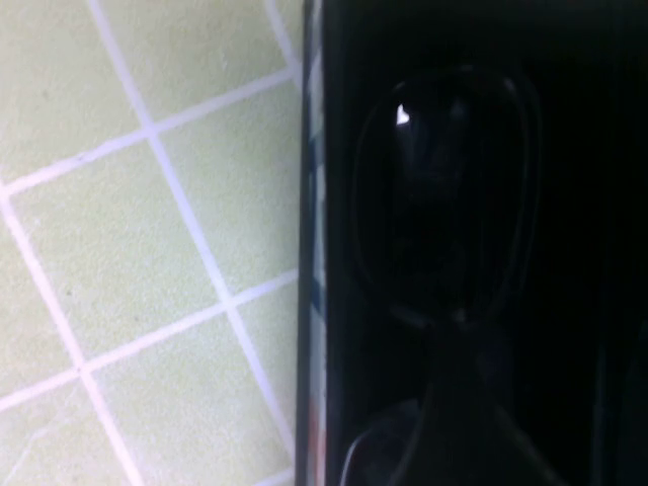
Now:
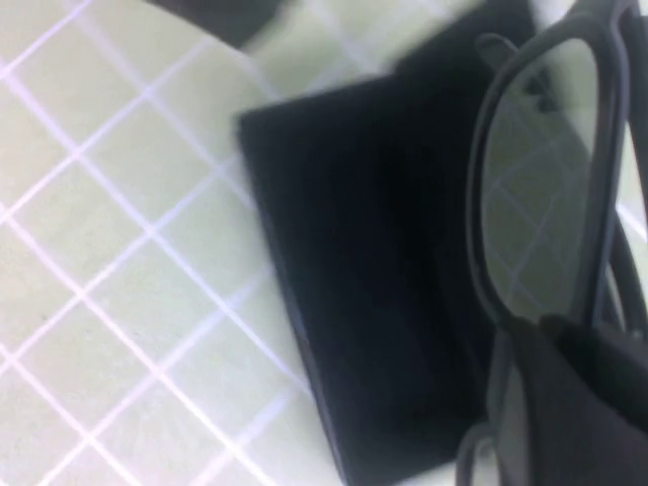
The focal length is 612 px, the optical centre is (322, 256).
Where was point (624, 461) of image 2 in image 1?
on the gripper
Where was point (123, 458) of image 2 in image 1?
out of view
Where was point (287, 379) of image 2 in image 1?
[292, 442]
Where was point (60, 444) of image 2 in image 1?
out of view
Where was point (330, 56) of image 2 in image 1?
out of view
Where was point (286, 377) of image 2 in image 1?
[291, 438]
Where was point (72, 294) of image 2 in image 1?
out of view
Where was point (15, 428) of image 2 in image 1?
out of view
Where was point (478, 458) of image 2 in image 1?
out of view
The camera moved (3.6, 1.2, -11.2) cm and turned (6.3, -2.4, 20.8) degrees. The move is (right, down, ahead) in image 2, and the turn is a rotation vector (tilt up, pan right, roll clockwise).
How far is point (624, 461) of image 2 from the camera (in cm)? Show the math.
Match in image 1: it moves with the camera, so can't triangulate
Depth by eye ≈ 6.2 cm
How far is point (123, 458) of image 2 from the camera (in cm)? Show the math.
Match in image 1: out of view, so can't triangulate
Depth by eye ≈ 26.9 cm
